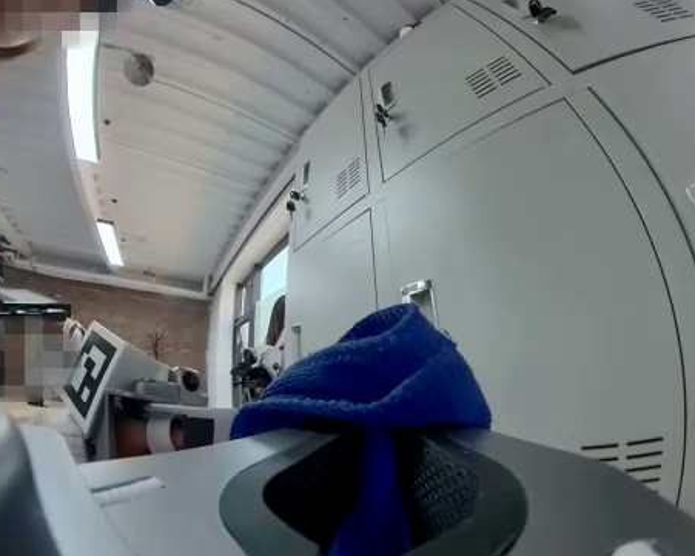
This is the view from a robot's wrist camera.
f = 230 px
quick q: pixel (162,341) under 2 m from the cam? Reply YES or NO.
NO.
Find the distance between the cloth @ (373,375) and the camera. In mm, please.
That's 84 mm.
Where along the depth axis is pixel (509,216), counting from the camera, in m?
Close to 0.188 m.
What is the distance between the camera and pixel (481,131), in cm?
About 22.7 cm from the camera.
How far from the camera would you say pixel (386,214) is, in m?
0.327 m from the camera.
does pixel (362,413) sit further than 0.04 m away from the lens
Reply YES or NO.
YES.
